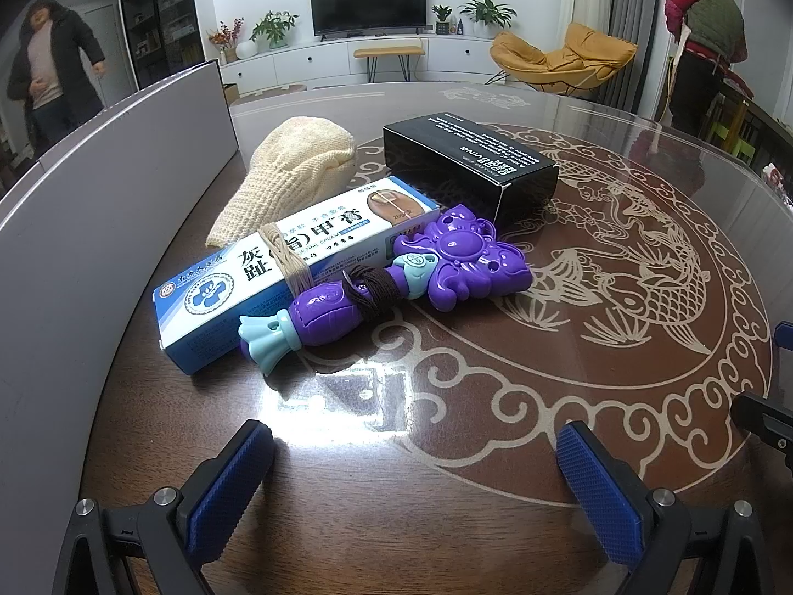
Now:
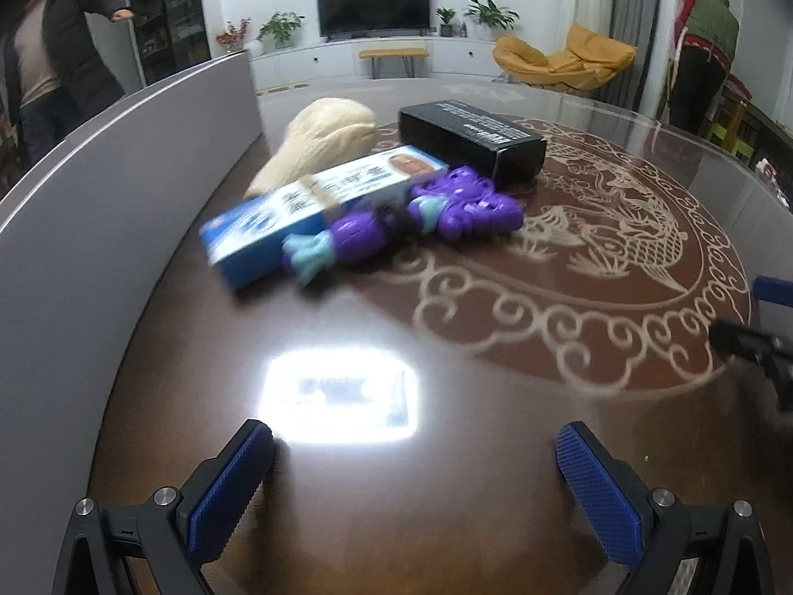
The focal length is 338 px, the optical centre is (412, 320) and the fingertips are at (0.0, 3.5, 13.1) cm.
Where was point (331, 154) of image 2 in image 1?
[301, 190]
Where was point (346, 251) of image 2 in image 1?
[312, 334]
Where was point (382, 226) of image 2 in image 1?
[357, 300]
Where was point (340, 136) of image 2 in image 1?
[311, 167]
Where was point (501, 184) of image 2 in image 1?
[503, 222]
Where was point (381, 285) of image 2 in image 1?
[358, 374]
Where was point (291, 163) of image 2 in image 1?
[254, 205]
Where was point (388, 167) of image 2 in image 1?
[366, 210]
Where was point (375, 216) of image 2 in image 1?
[347, 287]
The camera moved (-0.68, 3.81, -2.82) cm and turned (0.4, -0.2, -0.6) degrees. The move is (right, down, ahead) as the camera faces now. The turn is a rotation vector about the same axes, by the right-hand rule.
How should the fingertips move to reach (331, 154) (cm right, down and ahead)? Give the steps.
Match in image 1: (301, 190)
Lens distortion: too large to triangulate
Depth by eye ≈ 19.7 cm
Right of the camera ≈ -5.3 cm
Down from the camera ≈ -10.9 cm
Offset = (right, down, depth) - fingertips = (-5.3, -10.9, 19.7) - (0.0, 3.5, 13.1) = (-5.3, -14.4, 6.6) cm
If I closed now, would that point be between the fingertips? no
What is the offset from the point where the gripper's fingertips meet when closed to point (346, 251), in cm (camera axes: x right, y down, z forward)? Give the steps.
Match in image 1: (312, 334)
Lens distortion: small
Corrected for the turn = (312, 334) rotated by (-0.4, 0.2, 0.6) degrees = (313, 335)
Parallax in y = 335 - 251 = 84 px
Pixels from centre = 335 - 320 = 15 px
Depth = (focal length × move down - pixels from centre × move ahead) / parallax = (338 × 3.81 - 15 × (-2.82)) / 84 = (1287.78 - (-42.3)) / 84 = 1330.08 / 84 = 15.8 cm
Right of the camera = (x - centre x) × depth / focal length = (346 - 412) × 15.8 / 338 = -3.1 cm
Down from the camera = (y - centre y) × depth / focal length = (251 - 320) × 15.8 / 338 = -3.2 cm
Offset = (right, down, depth) - fingertips = (-3.1, -3.2, 15.8) - (0.0, 3.5, 13.1) = (-3.1, -6.7, 2.7) cm
If I closed now, would that point be between the fingertips? no
